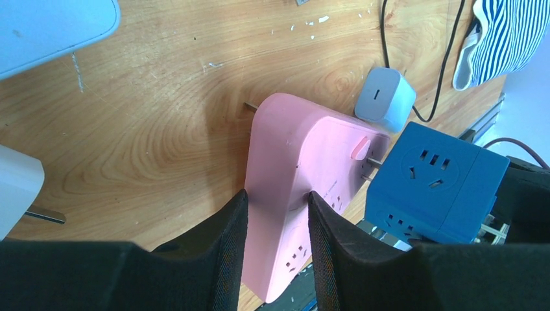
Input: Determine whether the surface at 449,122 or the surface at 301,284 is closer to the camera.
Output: the surface at 301,284
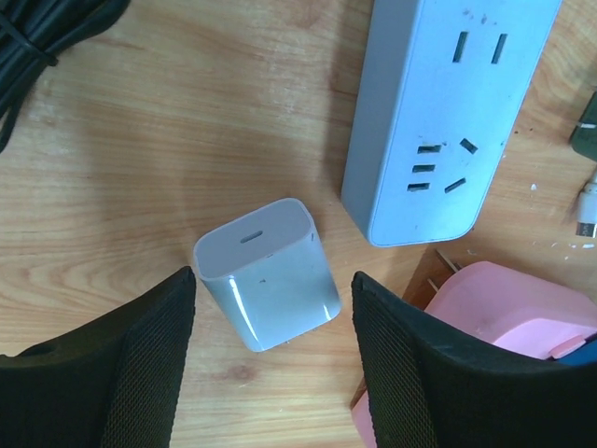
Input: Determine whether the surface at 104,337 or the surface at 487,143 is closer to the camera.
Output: the surface at 104,337
